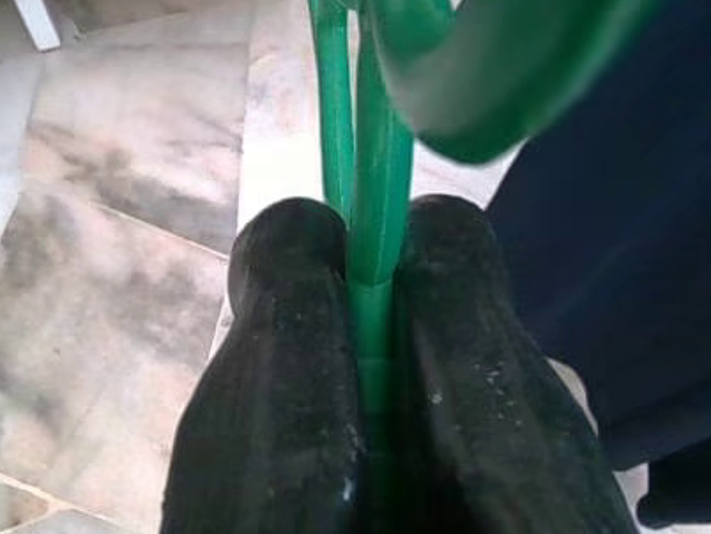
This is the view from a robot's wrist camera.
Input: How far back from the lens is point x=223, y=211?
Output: 34in
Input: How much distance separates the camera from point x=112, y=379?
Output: 31in
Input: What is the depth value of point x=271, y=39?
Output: 38in
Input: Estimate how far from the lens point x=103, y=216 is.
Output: 34in
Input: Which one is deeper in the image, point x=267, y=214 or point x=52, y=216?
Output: point x=52, y=216
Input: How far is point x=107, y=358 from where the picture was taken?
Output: 31in
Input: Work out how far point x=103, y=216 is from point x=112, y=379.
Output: 8in
